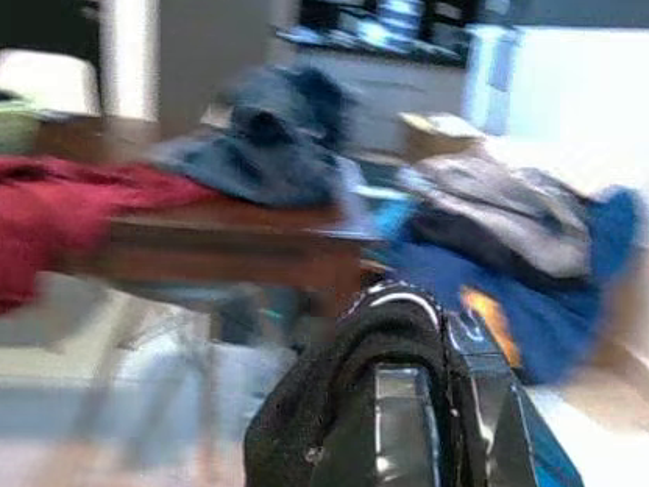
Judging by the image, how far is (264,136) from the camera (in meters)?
0.786

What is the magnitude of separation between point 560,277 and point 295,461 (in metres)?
0.857

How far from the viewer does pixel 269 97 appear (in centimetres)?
76.3

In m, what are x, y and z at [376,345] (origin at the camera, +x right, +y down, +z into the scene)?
(0.007, 0.014, 0.084)

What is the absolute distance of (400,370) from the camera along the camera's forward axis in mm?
78

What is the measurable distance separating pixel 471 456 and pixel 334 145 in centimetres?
82.5

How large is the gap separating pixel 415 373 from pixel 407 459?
14 millimetres

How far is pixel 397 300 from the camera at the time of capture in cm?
9.1

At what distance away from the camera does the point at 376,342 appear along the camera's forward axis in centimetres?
8.5

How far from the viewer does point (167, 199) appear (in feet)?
2.432

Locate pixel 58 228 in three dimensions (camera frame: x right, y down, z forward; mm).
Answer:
(-271, -15, 663)

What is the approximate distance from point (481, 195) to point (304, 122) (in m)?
0.260

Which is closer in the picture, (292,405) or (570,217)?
(292,405)

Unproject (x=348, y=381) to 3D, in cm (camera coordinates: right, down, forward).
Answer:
(0.3, 1.8, 8.1)

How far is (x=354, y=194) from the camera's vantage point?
2.821 feet

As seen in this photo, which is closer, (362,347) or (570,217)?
(362,347)

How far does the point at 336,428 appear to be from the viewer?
0.247 feet

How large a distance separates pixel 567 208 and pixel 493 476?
875 mm

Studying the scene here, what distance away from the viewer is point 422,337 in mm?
85

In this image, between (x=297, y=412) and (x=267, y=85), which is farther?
(x=267, y=85)
